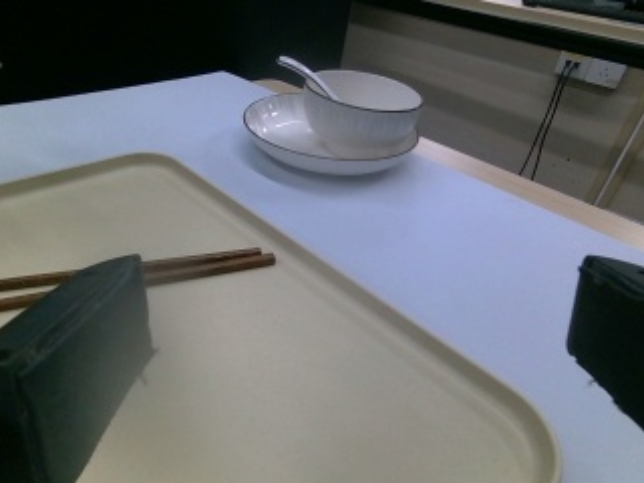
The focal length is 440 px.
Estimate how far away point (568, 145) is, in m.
1.40
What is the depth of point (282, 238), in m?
0.30
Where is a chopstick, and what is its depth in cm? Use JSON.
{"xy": [168, 270], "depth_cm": 27.3}
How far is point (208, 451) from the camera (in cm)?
18.8
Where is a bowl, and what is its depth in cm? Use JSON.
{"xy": [369, 119], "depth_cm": 37.7}
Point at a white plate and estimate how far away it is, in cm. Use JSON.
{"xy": [314, 159], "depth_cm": 38.0}
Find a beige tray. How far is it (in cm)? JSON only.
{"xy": [300, 389], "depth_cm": 21.7}
